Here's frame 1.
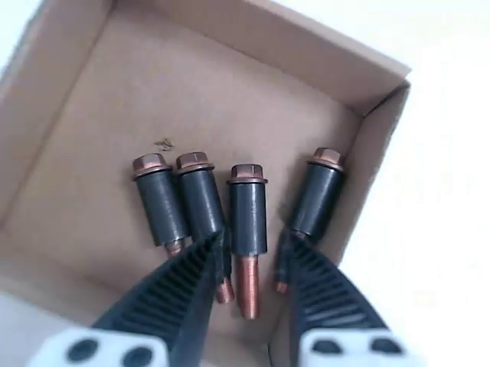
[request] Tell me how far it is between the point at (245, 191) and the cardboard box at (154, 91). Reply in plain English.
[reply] My estimate is 7.4 cm.
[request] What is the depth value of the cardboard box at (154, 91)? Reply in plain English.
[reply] 18.5 cm.
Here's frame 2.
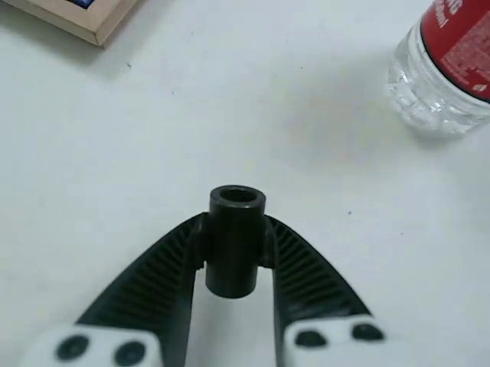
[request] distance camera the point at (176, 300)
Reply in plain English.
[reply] Around 9.2 cm.
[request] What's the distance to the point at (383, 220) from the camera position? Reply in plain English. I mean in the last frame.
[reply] Estimated at 21.3 cm.
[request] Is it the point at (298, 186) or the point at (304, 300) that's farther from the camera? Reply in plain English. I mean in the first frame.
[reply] The point at (298, 186) is further.
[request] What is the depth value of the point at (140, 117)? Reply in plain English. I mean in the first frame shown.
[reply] Close to 18.4 cm.
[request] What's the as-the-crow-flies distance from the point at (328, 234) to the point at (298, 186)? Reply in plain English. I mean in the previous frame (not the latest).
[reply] I get 3.2 cm.
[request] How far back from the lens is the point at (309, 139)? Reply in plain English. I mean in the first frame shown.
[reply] About 19.0 cm.
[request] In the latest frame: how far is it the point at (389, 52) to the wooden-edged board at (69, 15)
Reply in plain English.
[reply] Somewhere around 21.0 cm.
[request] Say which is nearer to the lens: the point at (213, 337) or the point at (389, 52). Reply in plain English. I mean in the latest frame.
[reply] The point at (213, 337), it seems.
